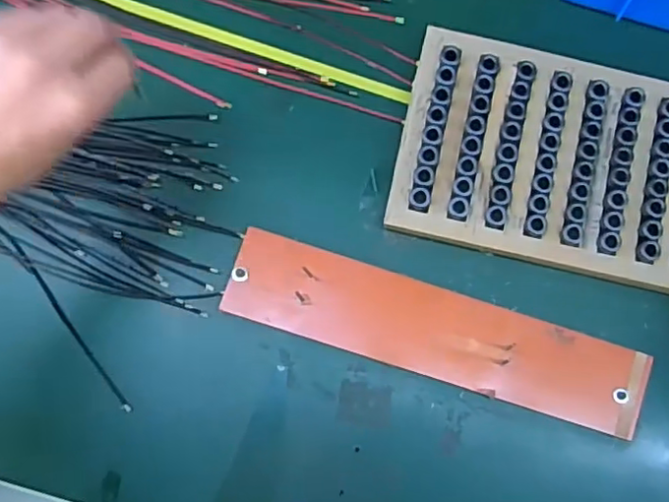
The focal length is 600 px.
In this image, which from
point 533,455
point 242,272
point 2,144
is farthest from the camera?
point 242,272

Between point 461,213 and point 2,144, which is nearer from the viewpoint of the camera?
point 2,144

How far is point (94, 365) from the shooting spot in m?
0.496

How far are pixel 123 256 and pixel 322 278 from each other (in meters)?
0.157

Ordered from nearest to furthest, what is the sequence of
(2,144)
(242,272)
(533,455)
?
(2,144) → (533,455) → (242,272)

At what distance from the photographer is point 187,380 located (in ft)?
1.605

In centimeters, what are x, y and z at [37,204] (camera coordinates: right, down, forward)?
(-22.6, -3.2, 52.7)

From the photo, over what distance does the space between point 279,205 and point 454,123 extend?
0.513 ft

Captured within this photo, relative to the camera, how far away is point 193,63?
545 mm

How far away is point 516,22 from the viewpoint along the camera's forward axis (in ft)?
1.748

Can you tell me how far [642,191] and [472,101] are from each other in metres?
0.155

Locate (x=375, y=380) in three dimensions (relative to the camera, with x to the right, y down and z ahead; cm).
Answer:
(3.3, 10.4, 47.4)

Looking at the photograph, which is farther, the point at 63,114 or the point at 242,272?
the point at 242,272

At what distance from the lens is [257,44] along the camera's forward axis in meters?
0.549

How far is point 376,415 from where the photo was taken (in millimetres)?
467

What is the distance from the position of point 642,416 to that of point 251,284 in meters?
0.331

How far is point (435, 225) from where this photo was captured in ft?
1.574

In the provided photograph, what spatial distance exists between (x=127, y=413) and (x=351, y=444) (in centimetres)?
17.3

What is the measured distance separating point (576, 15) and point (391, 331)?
12.55 inches

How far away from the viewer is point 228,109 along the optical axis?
1.764 ft

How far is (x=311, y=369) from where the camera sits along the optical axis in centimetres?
48.2

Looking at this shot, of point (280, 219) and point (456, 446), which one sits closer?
point (456, 446)

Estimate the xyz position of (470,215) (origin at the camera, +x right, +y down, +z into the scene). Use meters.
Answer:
(0.109, -0.028, 0.474)
